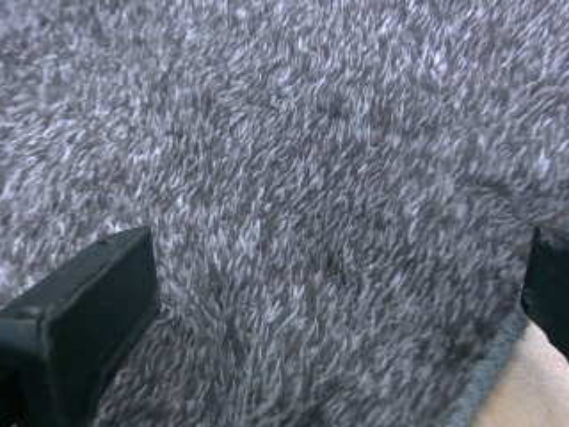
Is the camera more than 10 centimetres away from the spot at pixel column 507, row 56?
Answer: Yes.
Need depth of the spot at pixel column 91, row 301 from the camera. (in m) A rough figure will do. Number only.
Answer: 0.07
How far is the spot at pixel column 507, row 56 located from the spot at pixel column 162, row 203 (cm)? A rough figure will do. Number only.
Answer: 13
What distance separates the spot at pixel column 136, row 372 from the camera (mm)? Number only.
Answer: 108
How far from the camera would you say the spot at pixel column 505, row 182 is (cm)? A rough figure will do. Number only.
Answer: 11
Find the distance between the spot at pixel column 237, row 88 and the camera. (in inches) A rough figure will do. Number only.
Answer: 5
